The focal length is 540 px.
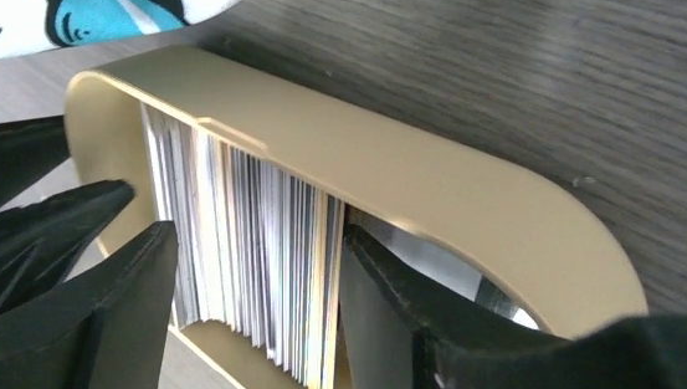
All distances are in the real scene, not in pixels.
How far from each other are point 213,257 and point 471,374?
0.460ft

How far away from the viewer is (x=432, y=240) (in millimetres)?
103

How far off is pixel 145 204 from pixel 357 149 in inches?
4.93

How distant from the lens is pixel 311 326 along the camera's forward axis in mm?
170

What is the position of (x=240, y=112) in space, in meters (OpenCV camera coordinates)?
(-0.027, -0.022, 0.139)

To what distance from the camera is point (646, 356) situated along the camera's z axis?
3.7 cm

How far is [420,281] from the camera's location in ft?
0.333

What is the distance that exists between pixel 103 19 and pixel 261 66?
0.073 m

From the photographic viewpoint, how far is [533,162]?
132 millimetres

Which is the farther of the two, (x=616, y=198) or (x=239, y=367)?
(x=239, y=367)

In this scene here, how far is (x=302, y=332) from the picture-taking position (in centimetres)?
17.4

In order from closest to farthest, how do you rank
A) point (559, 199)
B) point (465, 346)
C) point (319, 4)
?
1. point (465, 346)
2. point (559, 199)
3. point (319, 4)

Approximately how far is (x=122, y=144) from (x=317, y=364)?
0.109 metres

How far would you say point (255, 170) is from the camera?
155mm

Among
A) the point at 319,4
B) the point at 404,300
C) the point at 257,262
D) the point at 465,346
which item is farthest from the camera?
the point at 257,262

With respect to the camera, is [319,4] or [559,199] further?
[319,4]

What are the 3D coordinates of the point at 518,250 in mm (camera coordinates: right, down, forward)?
(31, 10, 103)

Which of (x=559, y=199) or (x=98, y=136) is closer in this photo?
(x=559, y=199)

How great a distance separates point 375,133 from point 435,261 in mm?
37

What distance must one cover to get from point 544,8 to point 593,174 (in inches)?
1.48

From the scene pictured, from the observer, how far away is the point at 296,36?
6.28 inches

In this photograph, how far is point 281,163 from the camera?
120 mm

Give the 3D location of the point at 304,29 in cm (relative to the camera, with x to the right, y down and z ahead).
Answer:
(-1.2, -4.9, 15.6)
